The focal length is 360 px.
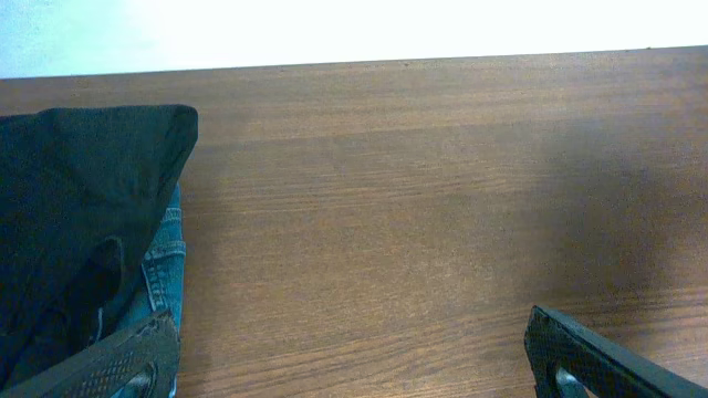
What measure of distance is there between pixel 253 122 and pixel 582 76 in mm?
485

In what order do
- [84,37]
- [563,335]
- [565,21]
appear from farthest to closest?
[565,21] → [84,37] → [563,335]

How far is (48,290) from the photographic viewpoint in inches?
8.37

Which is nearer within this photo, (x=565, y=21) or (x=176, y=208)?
(x=176, y=208)

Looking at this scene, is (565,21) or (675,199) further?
(565,21)

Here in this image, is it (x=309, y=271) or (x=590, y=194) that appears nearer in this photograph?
(x=309, y=271)

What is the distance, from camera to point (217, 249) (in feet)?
1.124

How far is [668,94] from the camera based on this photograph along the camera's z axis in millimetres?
523

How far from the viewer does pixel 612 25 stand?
0.549 m

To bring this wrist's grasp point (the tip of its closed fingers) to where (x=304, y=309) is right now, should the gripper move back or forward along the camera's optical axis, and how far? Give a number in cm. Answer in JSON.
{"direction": "forward", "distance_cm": 21.9}

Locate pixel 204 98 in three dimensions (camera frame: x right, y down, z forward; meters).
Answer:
(-0.195, -0.131, 0.463)

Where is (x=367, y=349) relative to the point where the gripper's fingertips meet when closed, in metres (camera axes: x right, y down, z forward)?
(0.012, 0.091, 0.202)

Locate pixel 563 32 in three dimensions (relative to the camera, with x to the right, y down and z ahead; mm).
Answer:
(320, -257, 546)

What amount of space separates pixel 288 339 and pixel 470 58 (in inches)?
18.79

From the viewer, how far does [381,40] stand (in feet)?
1.671

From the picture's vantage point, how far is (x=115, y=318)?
0.887 feet

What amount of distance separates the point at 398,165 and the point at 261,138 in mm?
165

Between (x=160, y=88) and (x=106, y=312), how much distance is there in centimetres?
31.3

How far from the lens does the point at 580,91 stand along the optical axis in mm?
515

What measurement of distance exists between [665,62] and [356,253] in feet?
1.998

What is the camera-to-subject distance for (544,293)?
1.098ft

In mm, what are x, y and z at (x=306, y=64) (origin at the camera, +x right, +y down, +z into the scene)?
(-69, -194, 515)

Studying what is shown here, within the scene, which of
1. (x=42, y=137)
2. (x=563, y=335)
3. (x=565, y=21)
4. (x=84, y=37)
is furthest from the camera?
(x=565, y=21)

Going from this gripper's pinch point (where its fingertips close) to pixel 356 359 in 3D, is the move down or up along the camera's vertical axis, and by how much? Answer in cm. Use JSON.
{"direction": "down", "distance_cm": 9.7}

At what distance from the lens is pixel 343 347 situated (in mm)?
297

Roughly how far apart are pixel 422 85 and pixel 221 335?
39.8 cm

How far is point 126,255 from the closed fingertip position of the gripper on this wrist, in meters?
0.230
